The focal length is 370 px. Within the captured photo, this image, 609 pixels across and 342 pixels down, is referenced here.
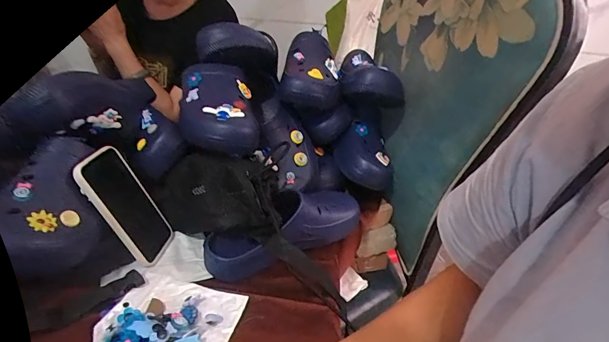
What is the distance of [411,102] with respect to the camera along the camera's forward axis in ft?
2.236

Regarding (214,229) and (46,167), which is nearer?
(46,167)

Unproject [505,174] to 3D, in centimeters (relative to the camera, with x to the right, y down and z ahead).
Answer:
(13.4, 0.3, 24.8)

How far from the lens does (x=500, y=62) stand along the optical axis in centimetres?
51.5

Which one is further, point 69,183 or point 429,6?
point 429,6

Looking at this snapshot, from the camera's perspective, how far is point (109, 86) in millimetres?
543

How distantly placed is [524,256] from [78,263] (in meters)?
0.461

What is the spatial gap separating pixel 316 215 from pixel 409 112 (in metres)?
0.282

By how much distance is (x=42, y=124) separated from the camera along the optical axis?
1.569ft

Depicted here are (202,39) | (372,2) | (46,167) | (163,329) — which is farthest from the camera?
(372,2)

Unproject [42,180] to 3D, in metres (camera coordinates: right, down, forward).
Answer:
(-0.310, 0.011, 0.439)

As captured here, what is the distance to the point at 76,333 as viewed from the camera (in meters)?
0.421

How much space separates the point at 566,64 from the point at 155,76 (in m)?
0.837

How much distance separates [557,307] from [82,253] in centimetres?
46.9

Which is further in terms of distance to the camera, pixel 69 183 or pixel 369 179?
pixel 369 179

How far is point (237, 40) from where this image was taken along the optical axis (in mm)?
597

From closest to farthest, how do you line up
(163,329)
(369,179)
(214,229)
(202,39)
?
(163,329), (214,229), (202,39), (369,179)

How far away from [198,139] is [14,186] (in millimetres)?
221

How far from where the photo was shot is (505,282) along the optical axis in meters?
0.225

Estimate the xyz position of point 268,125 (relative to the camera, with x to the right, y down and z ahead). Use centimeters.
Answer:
(-6.2, -7.8, 63.7)

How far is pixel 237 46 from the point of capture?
603 millimetres

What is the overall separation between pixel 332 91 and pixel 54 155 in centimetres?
42.9

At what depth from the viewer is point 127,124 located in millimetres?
559
